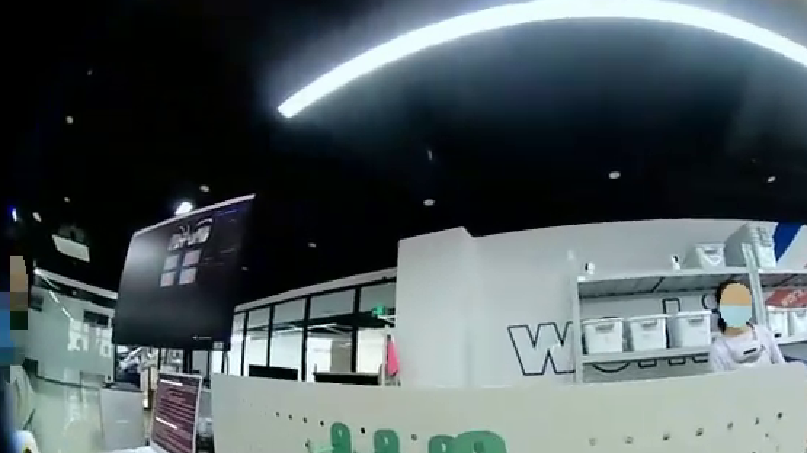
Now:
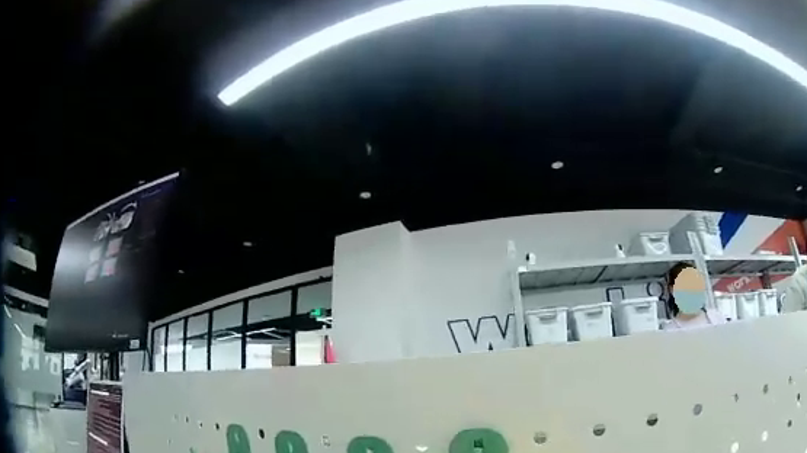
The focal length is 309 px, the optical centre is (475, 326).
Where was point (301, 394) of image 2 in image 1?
[399, 405]
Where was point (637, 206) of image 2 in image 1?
[694, 216]
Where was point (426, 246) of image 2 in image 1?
[489, 252]
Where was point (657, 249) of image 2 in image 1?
[713, 260]
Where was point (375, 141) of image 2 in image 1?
[436, 150]
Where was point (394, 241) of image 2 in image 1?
[457, 247]
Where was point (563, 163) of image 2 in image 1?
[620, 173]
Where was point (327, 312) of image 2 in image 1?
[390, 311]
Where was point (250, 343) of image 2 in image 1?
[311, 337]
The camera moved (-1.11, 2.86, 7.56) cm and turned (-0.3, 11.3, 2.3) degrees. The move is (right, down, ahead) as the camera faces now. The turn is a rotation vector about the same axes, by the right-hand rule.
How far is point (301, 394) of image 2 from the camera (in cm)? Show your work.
Same point in image 1: (399, 405)
Lens distortion: too large to triangulate
Depth by eye ≈ 13.7 cm
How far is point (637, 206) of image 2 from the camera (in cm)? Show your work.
Same point in image 1: (694, 216)
Lens distortion: too large to triangulate
Depth by eye ≈ 262.8 cm
